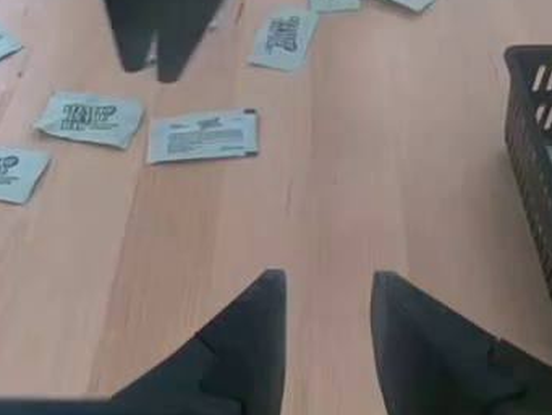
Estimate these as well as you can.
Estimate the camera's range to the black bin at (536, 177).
The camera is separated from the black bin at (536, 177) by 23.4 cm.
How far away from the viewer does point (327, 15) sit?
Point (327, 15) sits 36.7 cm from the camera.
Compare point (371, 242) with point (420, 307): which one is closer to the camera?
Comparing how far point (371, 242) and point (420, 307) are from the camera, the nearer is point (420, 307).
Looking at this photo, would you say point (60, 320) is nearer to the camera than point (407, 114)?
Yes.
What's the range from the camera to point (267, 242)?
The distance from the camera to point (267, 242) is 26.2 cm.
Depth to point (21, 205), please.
Judging by eye, point (21, 205) is 28.2 cm from the camera.
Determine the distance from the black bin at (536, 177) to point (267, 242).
The segment joining the black bin at (536, 177) and point (267, 242) has a length of 12.9 cm.
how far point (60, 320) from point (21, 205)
The vector from point (60, 320) to point (21, 205) has a length of 7.6 cm.
